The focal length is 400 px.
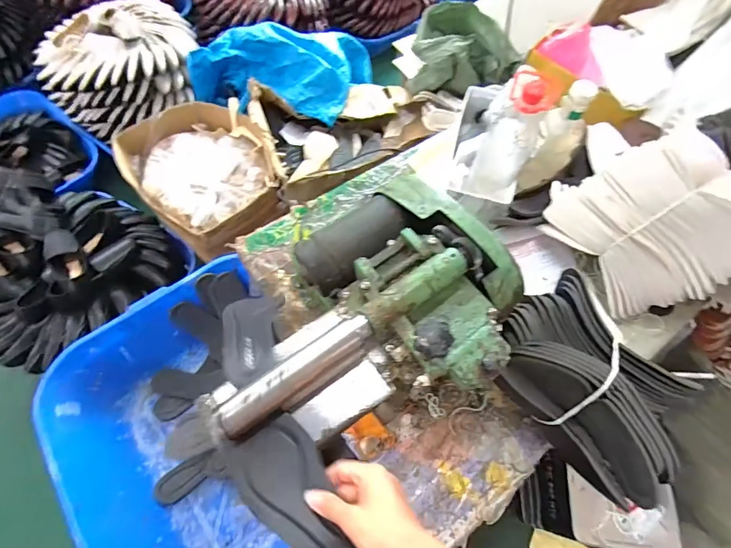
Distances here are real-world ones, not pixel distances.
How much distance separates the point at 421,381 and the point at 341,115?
3.718 ft

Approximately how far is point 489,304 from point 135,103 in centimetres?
144.9

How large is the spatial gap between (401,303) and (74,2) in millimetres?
1837

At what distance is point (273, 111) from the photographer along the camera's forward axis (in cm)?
128.2

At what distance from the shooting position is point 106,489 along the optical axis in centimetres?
72.7

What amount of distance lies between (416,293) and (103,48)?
145.2 centimetres

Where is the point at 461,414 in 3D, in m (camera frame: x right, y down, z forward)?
(0.152, 0.223, 0.634)

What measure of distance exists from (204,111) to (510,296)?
1.165 m

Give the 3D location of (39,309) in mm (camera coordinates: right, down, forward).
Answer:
(-920, 100, 1134)

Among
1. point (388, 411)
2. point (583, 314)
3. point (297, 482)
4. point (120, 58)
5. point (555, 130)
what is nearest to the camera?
point (297, 482)

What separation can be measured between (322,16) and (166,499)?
171.2 centimetres

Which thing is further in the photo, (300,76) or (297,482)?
(300,76)

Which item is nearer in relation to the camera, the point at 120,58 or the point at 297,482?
the point at 297,482

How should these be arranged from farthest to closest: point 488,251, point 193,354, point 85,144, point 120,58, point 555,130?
1. point 85,144
2. point 120,58
3. point 193,354
4. point 555,130
5. point 488,251

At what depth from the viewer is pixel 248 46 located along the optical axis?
127.0cm

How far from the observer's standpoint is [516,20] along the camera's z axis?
104.6cm

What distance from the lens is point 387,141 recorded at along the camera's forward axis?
1373 mm

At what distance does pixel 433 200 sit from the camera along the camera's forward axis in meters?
0.544

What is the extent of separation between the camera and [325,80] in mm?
1254

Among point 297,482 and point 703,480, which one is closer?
point 297,482

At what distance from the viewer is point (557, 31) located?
2.793 feet

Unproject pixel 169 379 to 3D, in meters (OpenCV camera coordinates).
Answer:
(-0.446, 0.240, 0.913)

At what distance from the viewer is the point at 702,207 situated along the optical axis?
57.1 cm
